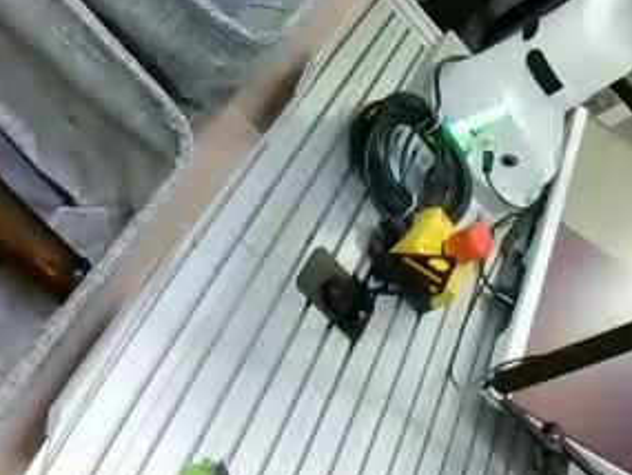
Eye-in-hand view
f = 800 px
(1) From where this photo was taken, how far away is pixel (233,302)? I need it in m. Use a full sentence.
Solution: The distance from the camera to pixel (233,302) is 0.670m.
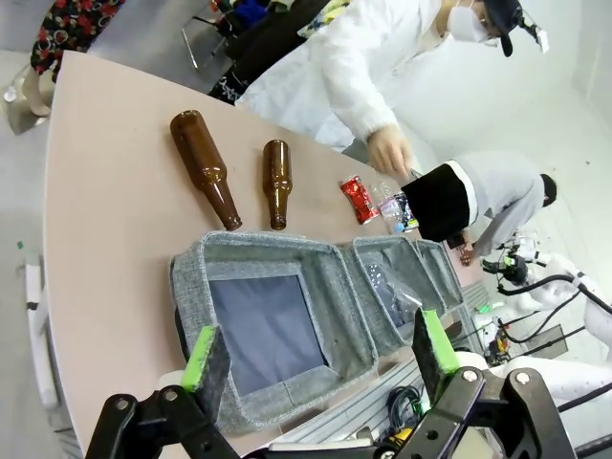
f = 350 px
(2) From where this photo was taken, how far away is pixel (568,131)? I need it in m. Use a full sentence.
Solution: The distance from the camera to pixel (568,131) is 2.403m.
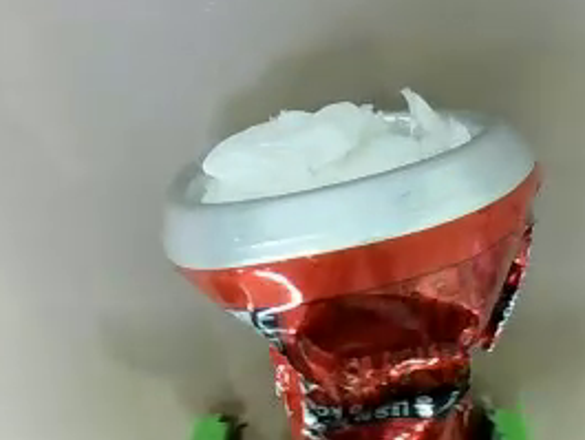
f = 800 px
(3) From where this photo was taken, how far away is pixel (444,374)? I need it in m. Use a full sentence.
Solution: The distance from the camera to pixel (444,374) is 0.108m.
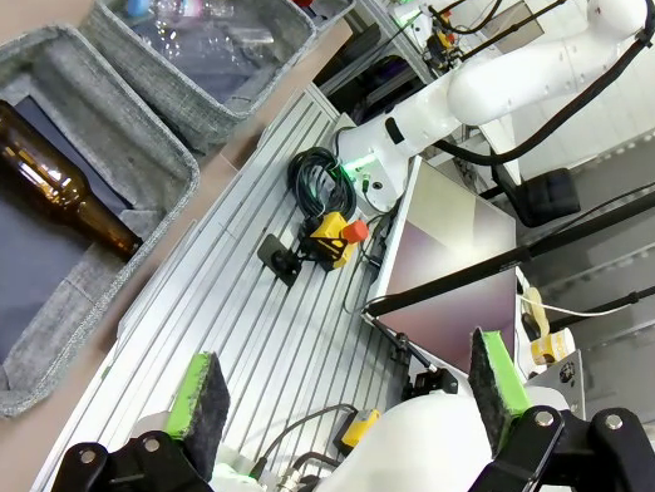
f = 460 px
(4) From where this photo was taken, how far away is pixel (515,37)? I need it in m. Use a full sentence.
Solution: The distance from the camera to pixel (515,37) is 2.269m.
